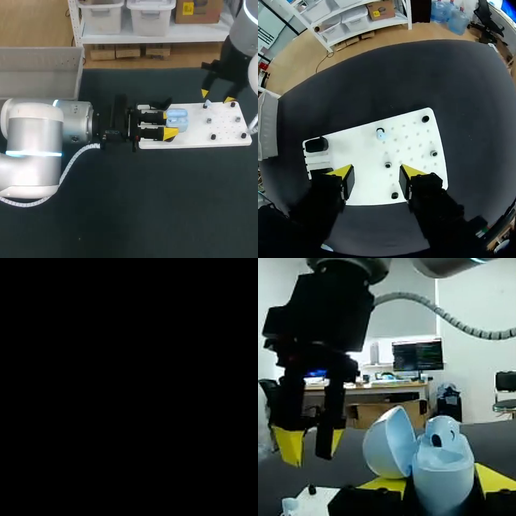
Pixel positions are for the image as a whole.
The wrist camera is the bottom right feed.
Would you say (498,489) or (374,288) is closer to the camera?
(498,489)

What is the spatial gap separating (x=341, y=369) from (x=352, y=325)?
0.05 metres

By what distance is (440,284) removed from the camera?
2.71 m

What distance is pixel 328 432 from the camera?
0.837 feet

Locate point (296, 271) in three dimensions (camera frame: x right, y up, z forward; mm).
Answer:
(-1329, 1526, 3104)

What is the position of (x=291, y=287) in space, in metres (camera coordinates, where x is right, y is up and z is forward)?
(-1.330, 1.265, 3.036)

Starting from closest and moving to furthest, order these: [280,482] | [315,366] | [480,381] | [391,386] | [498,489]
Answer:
[498,489] → [315,366] → [280,482] → [391,386] → [480,381]

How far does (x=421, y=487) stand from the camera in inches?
3.74

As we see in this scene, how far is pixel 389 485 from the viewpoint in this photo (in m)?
0.10

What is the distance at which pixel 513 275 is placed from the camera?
2498mm

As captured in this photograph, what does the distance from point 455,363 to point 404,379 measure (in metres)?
0.61

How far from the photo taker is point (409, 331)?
113.23 inches

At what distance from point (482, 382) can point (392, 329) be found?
120.6cm

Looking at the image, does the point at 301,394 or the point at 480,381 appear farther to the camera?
the point at 480,381

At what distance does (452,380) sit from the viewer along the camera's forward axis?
2747 mm

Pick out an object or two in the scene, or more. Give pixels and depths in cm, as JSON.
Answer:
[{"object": "pale-blue case", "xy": [432, 474], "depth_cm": 9.1}]

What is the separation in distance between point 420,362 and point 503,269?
1.49 metres

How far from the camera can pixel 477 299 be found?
2618 mm
